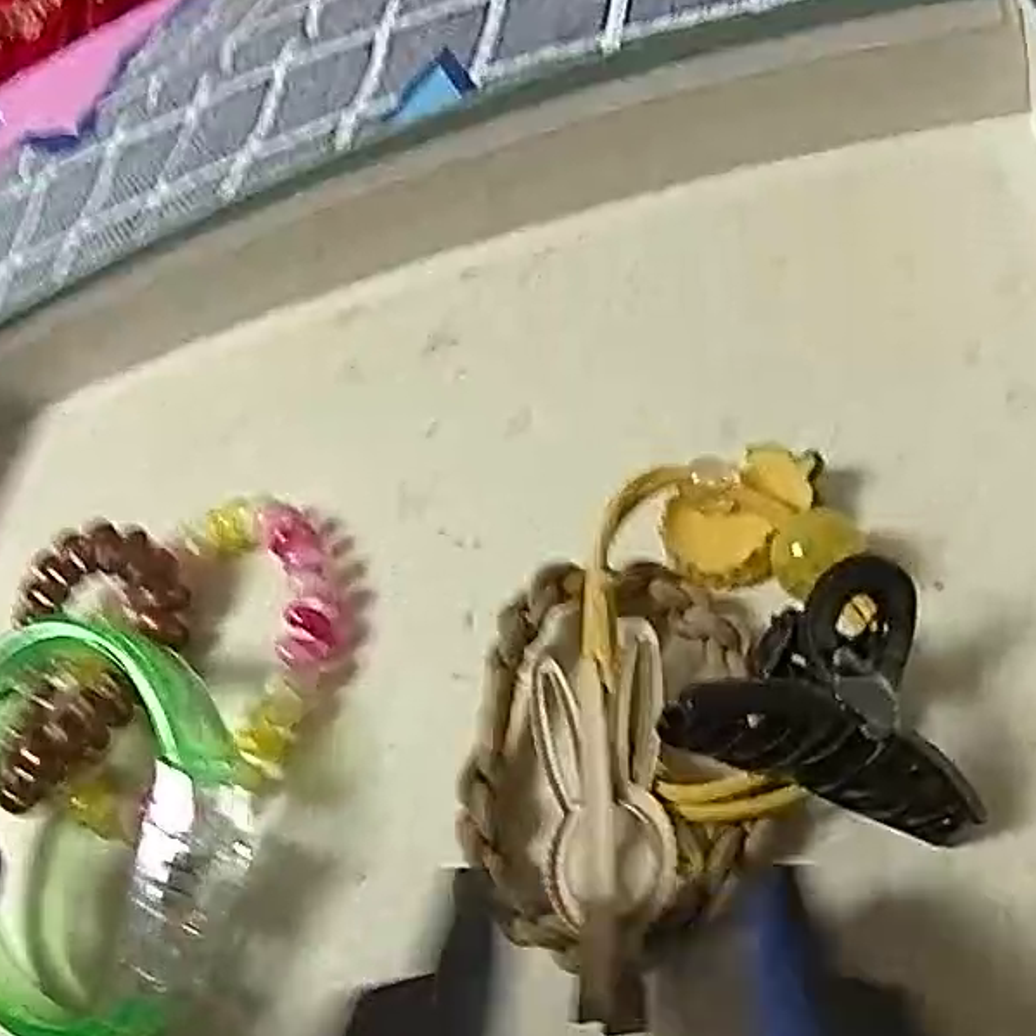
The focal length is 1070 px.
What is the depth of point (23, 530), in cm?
23.7
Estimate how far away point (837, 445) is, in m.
0.163
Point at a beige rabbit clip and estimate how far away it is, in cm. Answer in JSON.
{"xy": [606, 856], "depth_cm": 13.9}
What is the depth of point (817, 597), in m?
0.127
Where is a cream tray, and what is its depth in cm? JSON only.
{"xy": [893, 239], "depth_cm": 17.7}
